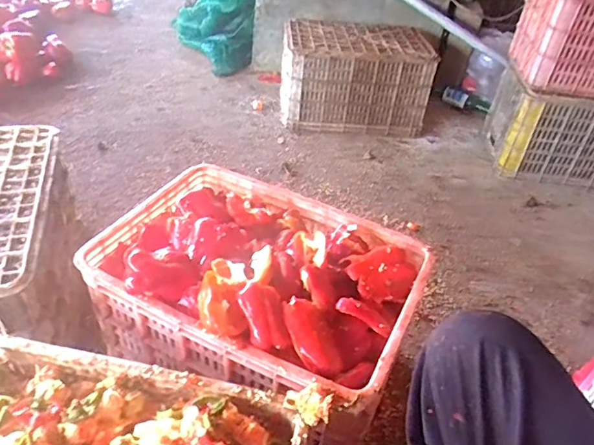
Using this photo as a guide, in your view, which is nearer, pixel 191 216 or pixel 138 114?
pixel 191 216

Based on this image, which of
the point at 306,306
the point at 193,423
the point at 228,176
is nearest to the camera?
the point at 193,423

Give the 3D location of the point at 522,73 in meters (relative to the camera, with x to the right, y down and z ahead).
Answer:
(0.708, -0.468, 1.512)

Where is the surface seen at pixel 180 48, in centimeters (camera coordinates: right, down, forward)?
(-51.7, -77.7, 214.5)

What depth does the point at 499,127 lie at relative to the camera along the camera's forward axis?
1.634m

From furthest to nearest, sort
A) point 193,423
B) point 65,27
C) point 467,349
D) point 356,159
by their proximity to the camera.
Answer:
point 65,27 → point 356,159 → point 193,423 → point 467,349

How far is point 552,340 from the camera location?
1.090 m

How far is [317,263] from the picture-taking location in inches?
30.74

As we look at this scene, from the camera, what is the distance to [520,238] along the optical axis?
1370mm

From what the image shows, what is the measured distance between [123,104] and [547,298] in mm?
1512

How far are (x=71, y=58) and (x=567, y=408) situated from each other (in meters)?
2.080

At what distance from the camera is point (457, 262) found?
1.283m

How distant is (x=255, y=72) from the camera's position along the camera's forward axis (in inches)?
79.27

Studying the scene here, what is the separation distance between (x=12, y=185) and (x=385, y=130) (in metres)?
1.238

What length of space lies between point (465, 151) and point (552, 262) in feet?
1.836

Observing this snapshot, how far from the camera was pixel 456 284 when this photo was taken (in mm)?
1225

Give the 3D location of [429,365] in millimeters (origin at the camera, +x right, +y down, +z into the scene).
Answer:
(141, 153, 514)

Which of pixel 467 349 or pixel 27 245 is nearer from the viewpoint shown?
pixel 467 349

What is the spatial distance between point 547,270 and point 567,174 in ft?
1.686

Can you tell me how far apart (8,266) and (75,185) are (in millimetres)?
657

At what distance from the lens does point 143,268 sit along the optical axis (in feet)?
2.311

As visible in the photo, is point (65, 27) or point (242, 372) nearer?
point (242, 372)

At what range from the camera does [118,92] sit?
72.19 inches
